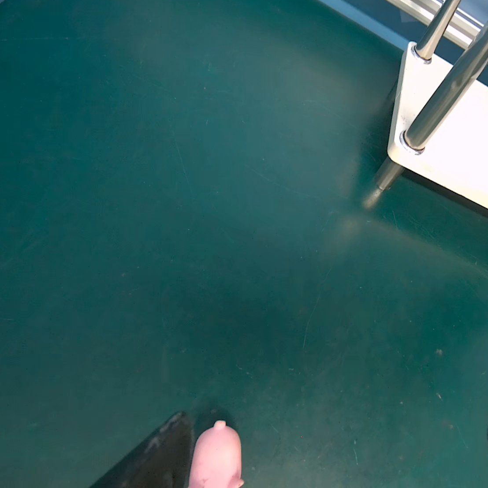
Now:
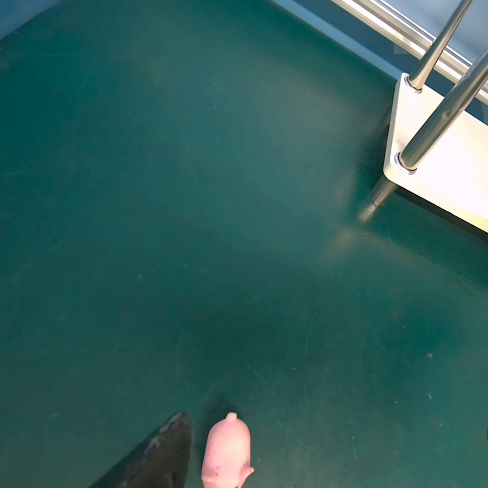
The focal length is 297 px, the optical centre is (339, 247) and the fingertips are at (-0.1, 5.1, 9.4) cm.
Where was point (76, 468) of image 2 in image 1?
[57, 480]
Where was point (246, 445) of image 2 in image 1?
[236, 455]
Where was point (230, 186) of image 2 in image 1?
[221, 174]
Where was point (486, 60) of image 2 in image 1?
out of view
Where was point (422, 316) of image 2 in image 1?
[432, 309]
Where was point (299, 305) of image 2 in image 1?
[296, 300]
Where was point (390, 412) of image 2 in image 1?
[395, 414]
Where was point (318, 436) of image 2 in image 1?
[317, 441]
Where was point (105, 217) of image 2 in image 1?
[87, 212]
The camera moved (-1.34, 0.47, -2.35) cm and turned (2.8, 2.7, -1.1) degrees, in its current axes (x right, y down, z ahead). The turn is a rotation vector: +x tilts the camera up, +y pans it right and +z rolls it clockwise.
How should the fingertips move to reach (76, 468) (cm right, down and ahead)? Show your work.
Same point in image 1: (57, 480)
Lens distortion: small
Corrected for the turn = (57, 480) rotated by (-2.8, -2.7, 1.1) degrees = (11, 511)
Shift in x = 11 - 76 = -65 px
Pixels from centre = 11 - 339 = -328 px
Depth = (focal length × move right - pixels from centre × move ahead) / shift = (297 × (-1.34) - (-328) × (-2.35)) / (-65) = (-397.98 - 770.8) / (-65) = -1168.78 / (-65) = 18.0 cm
Right of the camera ≈ -16.1 cm
Down from the camera ≈ 12.5 cm
From the fingertips = (right, down, depth) - fingertips = (-16.1, 12.5, 18.0) - (-0.1, 5.1, 9.4) = (-16.0, 7.4, 8.6) cm
Would closing now pinch that exact spot? no
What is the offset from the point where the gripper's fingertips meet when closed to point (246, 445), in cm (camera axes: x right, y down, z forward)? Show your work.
Same point in image 1: (236, 455)
Lens distortion: small
Corrected for the turn = (236, 455) rotated by (-2.8, -2.7, 1.1) degrees = (212, 479)
Shift in x = 212 - 246 = -34 px
Pixels from centre = 212 - 339 = -127 px
Depth = (focal length × move right - pixels from centre × move ahead) / shift = (297 × (-1.34) - (-127) × (-2.35)) / (-34) = (-397.98 - 298.45) / (-34) = -696.43 / (-34) = 20.5 cm
Right of the camera ≈ -6.4 cm
Down from the camera ≈ 12.7 cm
From the fingertips = (right, down, depth) - fingertips = (-6.4, 12.7, 20.5) - (-0.1, 5.1, 9.4) = (-6.3, 7.6, 11.1) cm
Would closing now pinch that exact spot? no
